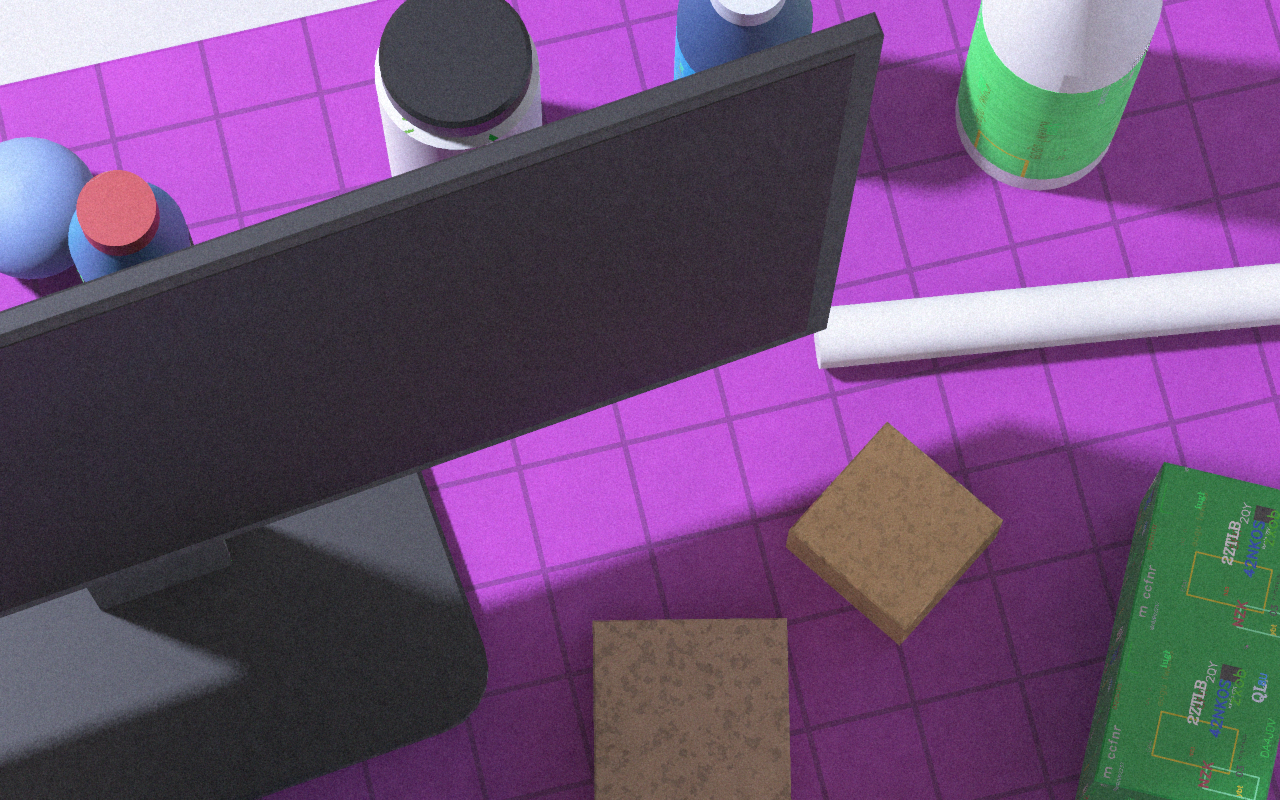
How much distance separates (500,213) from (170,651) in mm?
404

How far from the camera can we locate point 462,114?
4.939 feet

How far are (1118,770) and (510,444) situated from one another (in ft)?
0.92

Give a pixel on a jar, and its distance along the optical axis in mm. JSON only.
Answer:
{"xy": [454, 79], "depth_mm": 1509}

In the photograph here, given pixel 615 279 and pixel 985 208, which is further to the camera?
pixel 985 208

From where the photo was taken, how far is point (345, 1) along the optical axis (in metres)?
2.52

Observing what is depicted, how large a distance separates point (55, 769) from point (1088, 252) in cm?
46.3

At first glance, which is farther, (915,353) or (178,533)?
(915,353)

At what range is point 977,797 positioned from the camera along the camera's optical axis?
5.180 feet

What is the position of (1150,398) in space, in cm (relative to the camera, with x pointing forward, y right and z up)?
(161.9, 20.6, 0.1)

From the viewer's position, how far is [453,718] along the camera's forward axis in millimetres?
1575

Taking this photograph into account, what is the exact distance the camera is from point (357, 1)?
2.52 metres

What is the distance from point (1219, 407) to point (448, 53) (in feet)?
1.15

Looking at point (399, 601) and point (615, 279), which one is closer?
point (615, 279)

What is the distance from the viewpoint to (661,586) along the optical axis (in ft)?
5.25

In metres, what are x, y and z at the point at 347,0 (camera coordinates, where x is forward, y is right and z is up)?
(2.524, -0.184, 0.251)

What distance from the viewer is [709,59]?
60.75 inches

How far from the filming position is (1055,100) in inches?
60.25
